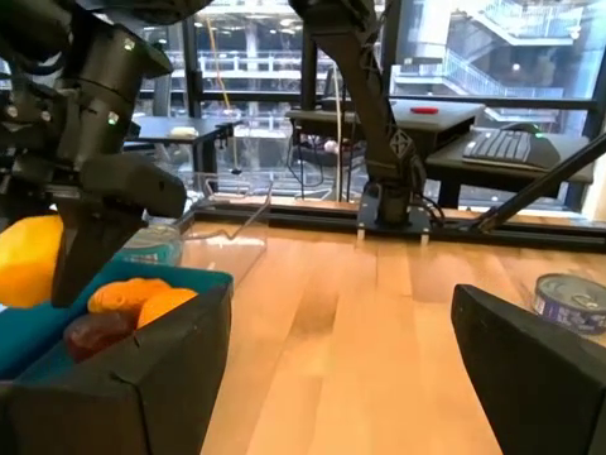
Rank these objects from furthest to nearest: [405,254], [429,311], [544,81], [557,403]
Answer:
[544,81] → [405,254] → [429,311] → [557,403]

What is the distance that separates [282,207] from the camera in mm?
807

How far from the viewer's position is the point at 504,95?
9.455 ft

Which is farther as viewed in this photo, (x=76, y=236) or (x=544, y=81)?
(x=544, y=81)

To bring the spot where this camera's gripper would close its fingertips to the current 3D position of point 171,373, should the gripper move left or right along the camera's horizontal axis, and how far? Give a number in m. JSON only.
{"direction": "left", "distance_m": 0.032}

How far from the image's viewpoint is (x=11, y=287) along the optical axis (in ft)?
0.859

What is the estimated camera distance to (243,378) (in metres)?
0.392

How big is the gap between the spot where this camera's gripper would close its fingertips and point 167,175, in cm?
19.8

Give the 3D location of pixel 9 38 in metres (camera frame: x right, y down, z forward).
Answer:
(-0.188, -0.121, 0.257)

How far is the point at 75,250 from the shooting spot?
0.884ft

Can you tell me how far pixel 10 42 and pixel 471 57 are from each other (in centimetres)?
307.6

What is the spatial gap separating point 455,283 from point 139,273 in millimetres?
421

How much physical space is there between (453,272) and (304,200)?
1.187ft

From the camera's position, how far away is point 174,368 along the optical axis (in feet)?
0.232

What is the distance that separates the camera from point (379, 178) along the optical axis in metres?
0.707

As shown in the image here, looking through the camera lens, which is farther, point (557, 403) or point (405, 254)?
point (405, 254)

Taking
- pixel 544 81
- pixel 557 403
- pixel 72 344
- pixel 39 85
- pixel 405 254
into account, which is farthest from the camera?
pixel 544 81

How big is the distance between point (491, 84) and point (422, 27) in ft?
2.083

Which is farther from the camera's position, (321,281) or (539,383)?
(321,281)

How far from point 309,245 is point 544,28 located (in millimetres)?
2892

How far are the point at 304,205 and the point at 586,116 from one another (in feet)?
9.587

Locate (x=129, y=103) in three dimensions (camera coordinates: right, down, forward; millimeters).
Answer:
(-125, -90, 292)

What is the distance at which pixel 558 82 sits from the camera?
9.216 ft

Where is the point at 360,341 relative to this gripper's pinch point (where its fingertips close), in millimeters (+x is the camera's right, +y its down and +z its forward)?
(54, 106, 341)

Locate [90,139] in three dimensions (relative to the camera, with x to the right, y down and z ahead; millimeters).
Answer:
(-143, -59, 271)

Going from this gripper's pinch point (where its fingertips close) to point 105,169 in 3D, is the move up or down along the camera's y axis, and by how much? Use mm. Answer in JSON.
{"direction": "up", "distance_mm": 56}

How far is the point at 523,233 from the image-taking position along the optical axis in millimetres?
713
